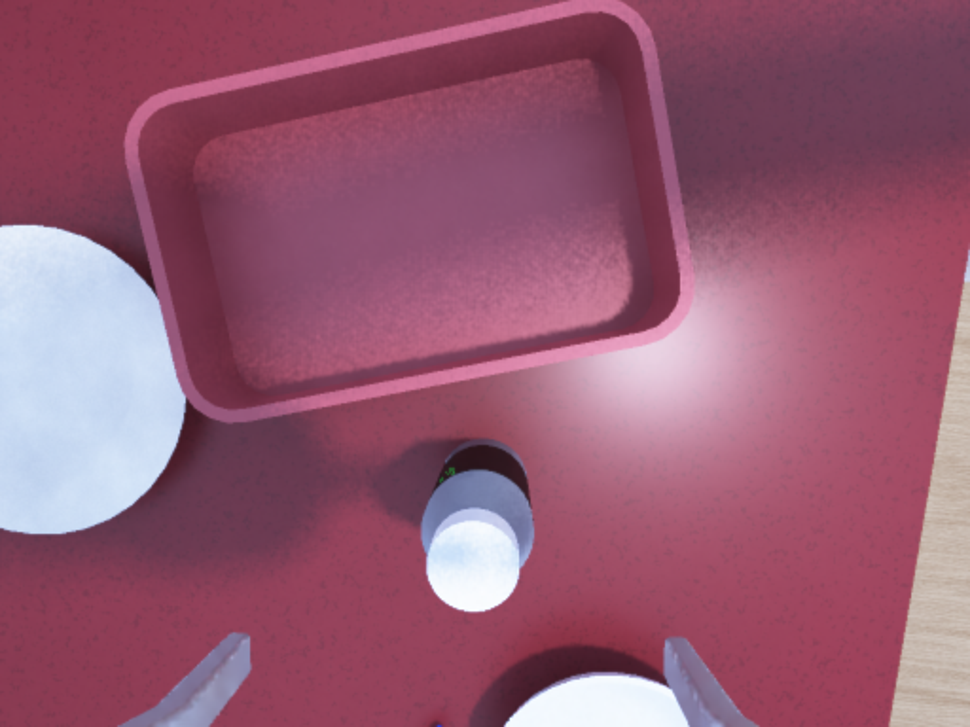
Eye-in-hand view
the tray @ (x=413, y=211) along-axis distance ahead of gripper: 16 centimeters
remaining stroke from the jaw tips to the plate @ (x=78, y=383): 16 centimeters
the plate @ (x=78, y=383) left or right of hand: Left
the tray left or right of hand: Left
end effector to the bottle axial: 6 centimeters
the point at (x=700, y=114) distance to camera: 28 centimeters
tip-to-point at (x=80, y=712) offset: Left by 21 centimeters / down by 12 centimeters / forward by 17 centimeters
